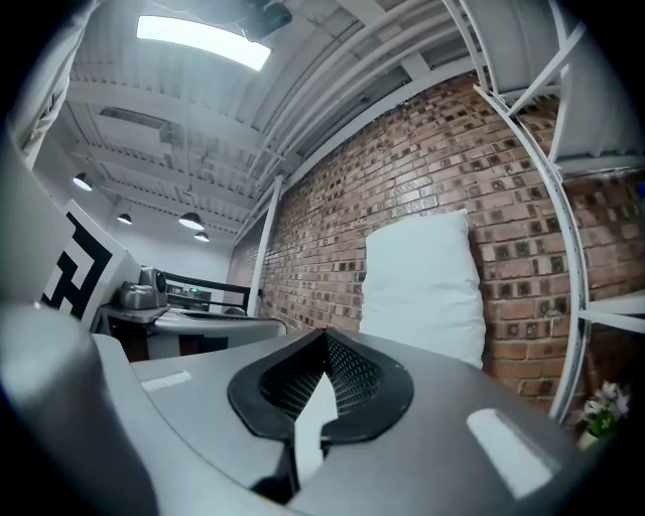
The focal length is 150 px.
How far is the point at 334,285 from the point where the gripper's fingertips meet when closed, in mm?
777

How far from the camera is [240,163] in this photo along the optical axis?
7.470 feet

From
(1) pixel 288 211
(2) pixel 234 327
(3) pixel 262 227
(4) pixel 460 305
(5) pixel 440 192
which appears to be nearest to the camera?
(2) pixel 234 327

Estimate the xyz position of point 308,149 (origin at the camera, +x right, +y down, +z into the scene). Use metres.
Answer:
(-0.232, -1.558, 2.007)

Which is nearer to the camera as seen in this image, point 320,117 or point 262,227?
point 320,117

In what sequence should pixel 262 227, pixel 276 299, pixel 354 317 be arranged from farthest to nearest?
1. pixel 262 227
2. pixel 276 299
3. pixel 354 317

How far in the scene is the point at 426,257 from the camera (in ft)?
1.128

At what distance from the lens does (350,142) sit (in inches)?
43.95

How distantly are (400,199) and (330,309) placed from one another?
2.288 feet

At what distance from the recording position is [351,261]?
0.819 metres

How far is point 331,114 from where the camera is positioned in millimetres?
1430

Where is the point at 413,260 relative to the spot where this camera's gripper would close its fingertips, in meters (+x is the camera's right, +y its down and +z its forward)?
(0.241, -0.036, 0.259)

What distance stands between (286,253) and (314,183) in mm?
745

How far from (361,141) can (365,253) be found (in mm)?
908

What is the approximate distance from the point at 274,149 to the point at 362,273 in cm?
183.2

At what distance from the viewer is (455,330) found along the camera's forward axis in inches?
9.40

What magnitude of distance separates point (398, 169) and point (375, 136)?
43.2cm

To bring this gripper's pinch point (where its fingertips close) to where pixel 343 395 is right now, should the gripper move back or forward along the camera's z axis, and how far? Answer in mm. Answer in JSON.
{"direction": "back", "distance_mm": 32}

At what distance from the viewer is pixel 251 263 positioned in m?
2.644

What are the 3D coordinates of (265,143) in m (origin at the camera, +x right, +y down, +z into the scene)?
(-0.679, -1.275, 1.467)

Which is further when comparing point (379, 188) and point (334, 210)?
point (334, 210)

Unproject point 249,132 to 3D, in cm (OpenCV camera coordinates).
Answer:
(-100.5, -163.0, 159.7)

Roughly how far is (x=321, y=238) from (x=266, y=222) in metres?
1.010

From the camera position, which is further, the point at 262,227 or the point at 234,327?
the point at 262,227

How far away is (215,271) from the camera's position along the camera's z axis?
4.093 m

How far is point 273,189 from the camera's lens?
2245 millimetres

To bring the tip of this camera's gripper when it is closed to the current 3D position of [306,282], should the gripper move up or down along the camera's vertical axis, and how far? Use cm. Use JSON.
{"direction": "down", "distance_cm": 15.7}
